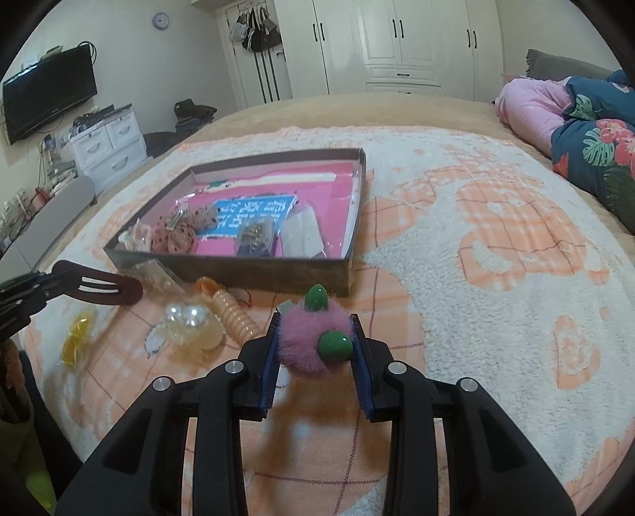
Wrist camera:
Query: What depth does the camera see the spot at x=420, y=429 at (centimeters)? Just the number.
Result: 4.9
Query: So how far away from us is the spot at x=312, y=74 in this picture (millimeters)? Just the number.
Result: 2008
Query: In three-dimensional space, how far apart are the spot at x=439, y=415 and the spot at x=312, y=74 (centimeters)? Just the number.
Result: 280.2
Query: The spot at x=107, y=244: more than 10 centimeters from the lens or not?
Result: yes
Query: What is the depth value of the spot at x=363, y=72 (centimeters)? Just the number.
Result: 190.2
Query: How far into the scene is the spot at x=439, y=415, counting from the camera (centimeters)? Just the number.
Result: 6.2
